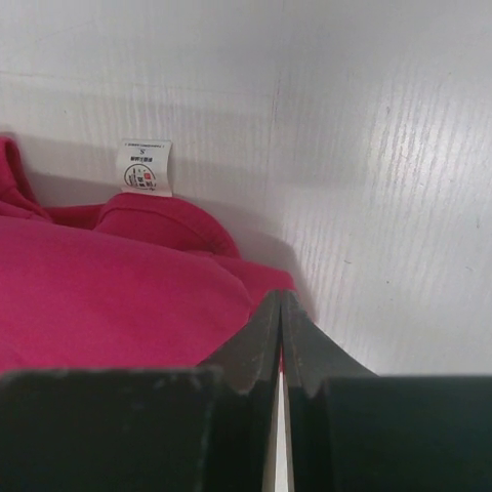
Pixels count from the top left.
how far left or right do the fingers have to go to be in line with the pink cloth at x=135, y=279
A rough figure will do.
left by 0.06 meters
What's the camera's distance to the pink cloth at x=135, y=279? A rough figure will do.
0.16 meters
